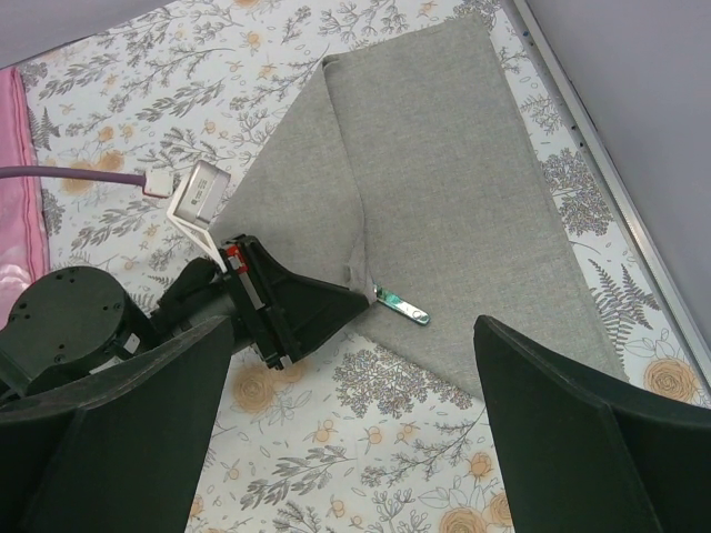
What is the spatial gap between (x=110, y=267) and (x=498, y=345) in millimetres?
448

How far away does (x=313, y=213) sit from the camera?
43.6cm

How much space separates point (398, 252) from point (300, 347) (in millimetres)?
140

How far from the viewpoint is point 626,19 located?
1.182ft

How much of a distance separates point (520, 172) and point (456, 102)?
0.098 m

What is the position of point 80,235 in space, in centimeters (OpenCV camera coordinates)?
(-29.9, -3.8, 46.9)

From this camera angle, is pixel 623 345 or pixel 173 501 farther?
pixel 623 345

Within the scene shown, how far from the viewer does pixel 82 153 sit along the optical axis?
492 mm

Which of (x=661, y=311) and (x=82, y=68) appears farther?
(x=82, y=68)

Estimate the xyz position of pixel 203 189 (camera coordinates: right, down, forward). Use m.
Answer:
(-0.103, -0.056, 0.295)

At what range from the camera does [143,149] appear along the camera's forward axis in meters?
0.482

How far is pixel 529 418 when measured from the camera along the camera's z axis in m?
0.102

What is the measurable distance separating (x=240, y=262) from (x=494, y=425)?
217 millimetres

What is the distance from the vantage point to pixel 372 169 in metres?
0.439

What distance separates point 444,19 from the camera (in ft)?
1.533

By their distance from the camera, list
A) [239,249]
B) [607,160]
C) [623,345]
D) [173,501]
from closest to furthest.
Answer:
1. [173,501]
2. [239,249]
3. [623,345]
4. [607,160]

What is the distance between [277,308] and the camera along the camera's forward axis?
0.318 meters

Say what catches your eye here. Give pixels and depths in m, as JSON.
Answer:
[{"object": "napkin", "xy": [456, 167], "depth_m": 0.428}, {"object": "utensil", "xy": [402, 305], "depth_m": 0.399}]
